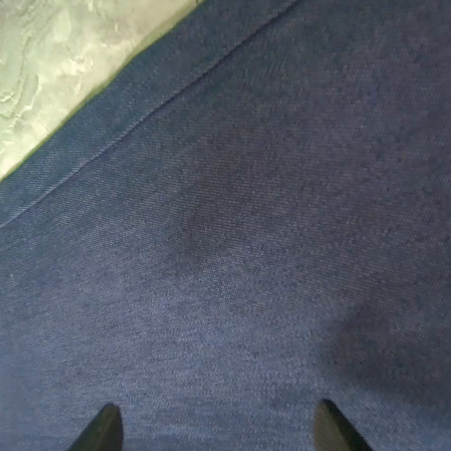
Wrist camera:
[request] The denim near [358, 203] should sit in the middle of the final image. Trimming is not allowed, only adding canvas: which side, left or right?
A: right
B: left
[reply] A: right
[request] Which way should the camera pan to bring the denim near [358, 203] to the centre of the view, right or left?
A: right
B: left
[reply] A: right
